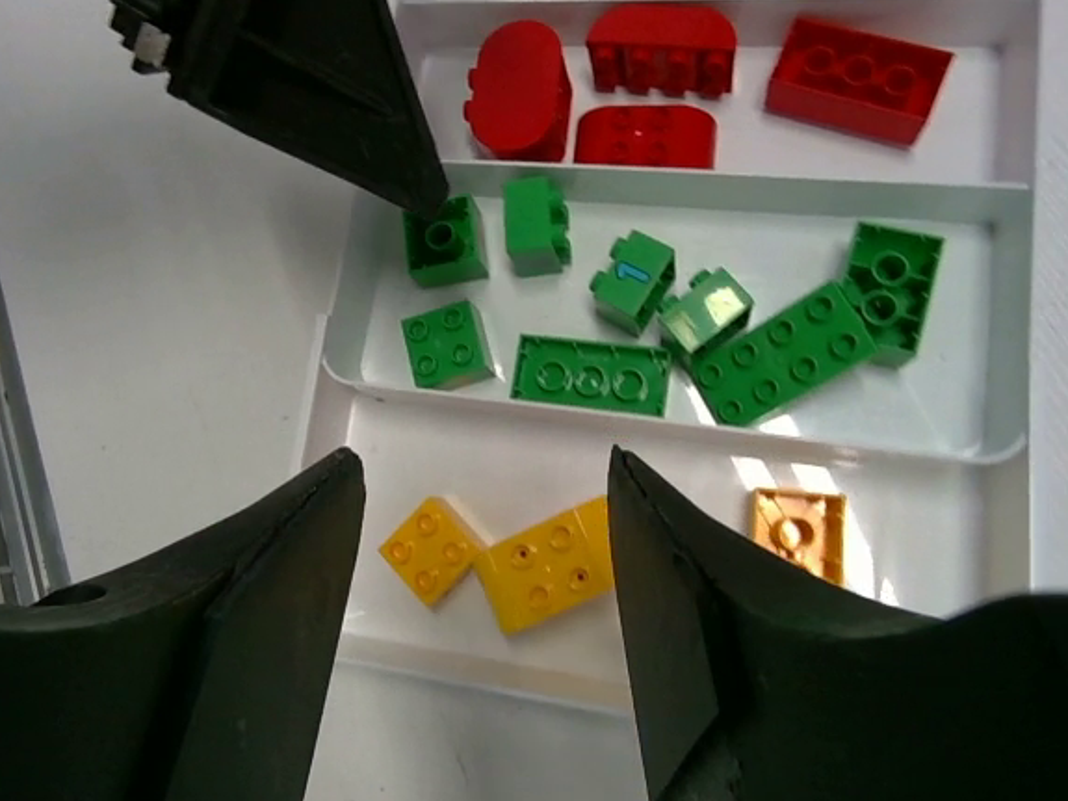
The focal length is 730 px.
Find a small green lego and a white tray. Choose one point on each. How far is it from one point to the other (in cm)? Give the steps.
Small green lego: pixel (450, 357), depth ≈ 30.4 cm
White tray: pixel (929, 478), depth ≈ 27.6 cm
Gap in the image plane ≈ 19.2 cm
Depth gap = 30.4 − 27.6 = 2.8 cm
Distance = √(gap in the image plane² + depth gap²) = √(19.2² + 2.8²) = 19.4 cm
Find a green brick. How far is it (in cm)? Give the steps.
Position in the image: (558, 370)
Opposite edges: (516, 365), (667, 383)
Size in the image = √((667 − 516)² + (383 − 365)²) = 152 px
True size ≈ 6.4 cm
Distance from the camera = focal length × true size ÷ size in the image = 730 × 6.4 ÷ 152 = 30.7 cm
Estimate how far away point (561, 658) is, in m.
0.293
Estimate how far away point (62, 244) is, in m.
0.399
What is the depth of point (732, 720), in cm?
6.8
